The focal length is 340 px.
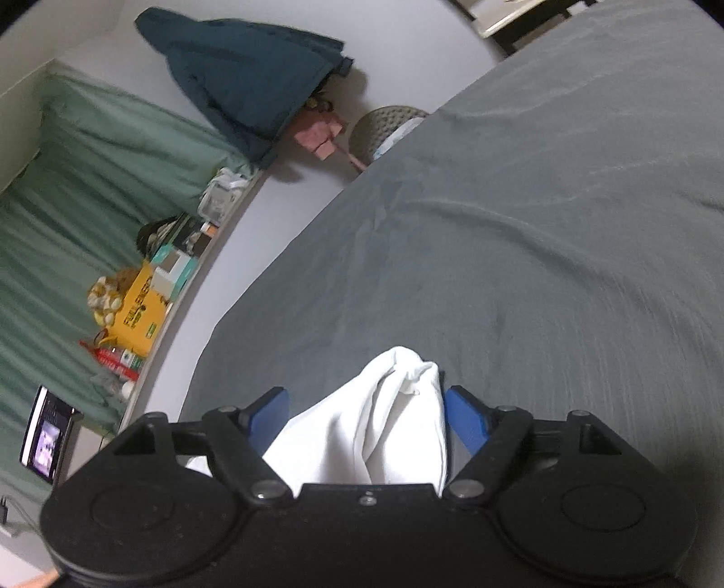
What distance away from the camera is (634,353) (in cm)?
8.1

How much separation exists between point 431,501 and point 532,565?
0.90 inches

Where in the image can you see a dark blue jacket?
(245, 86)

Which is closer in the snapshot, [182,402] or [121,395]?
[182,402]

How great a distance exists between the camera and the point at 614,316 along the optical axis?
0.302ft

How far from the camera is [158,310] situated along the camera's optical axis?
3.693ft

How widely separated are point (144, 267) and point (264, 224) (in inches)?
22.28

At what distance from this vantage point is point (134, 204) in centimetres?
129.3

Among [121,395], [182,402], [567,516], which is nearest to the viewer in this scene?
[567,516]

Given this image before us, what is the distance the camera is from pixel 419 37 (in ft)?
3.31

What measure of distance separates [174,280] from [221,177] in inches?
17.14

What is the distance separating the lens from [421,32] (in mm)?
986

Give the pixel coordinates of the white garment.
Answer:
(385, 434)

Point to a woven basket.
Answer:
(389,127)

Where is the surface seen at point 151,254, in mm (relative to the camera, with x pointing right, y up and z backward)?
(-963, 265, -1224)

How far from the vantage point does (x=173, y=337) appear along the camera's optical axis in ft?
2.81

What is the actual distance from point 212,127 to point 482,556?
1469 mm

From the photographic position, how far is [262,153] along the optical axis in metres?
1.15

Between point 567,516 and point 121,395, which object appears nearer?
point 567,516

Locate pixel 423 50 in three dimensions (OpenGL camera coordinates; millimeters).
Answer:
(202, 1081, -1055)
